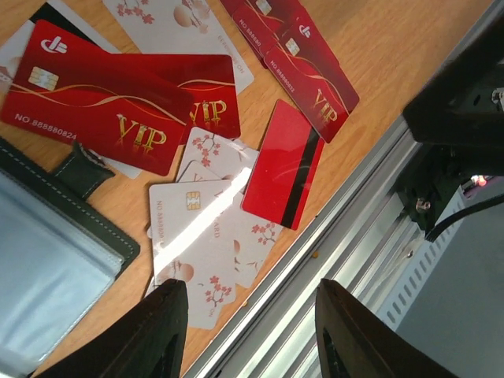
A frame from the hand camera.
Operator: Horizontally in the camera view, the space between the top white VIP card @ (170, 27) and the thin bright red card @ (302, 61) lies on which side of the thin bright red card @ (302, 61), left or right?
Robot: left
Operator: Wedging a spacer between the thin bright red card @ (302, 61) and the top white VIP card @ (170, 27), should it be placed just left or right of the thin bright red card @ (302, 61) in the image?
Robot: left
